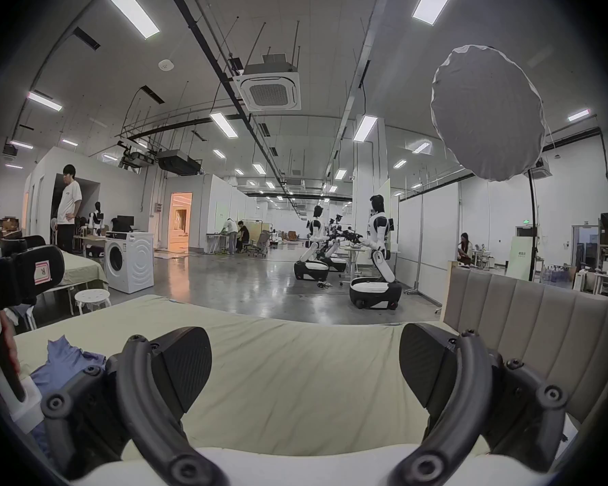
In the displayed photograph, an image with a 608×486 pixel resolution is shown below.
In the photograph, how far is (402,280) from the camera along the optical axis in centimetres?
370.7

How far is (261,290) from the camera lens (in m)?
3.18

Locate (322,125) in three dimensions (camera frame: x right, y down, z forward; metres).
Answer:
(0.699, -4.469, 6.498)

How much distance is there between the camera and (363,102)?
494.8 centimetres

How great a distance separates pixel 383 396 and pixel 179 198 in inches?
350.49

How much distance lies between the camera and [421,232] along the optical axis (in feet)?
10.08

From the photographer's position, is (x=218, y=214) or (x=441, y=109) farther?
(x=218, y=214)

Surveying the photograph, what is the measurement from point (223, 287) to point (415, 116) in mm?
7624

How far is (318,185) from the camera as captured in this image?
356.33 inches

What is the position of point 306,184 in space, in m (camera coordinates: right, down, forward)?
(0.125, -2.805, 9.075)

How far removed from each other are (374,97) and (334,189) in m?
4.38

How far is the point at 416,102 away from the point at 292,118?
444.5 centimetres

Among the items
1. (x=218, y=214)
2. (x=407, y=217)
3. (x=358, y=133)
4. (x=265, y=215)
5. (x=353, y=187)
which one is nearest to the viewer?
(x=407, y=217)

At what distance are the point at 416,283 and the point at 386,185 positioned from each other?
2010 millimetres

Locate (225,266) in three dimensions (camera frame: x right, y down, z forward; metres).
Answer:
(-2.151, 0.649, 5.023)

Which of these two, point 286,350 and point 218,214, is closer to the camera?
point 286,350

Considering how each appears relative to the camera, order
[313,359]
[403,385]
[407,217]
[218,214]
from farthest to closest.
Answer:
[218,214] > [407,217] > [313,359] > [403,385]

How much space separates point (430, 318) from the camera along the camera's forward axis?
6.671 ft

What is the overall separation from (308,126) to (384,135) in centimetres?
290.6

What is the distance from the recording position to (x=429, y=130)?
5624 mm

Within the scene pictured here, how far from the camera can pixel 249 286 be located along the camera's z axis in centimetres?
337.4

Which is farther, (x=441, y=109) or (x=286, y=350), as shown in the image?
(x=441, y=109)

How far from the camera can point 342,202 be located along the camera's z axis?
27.849ft
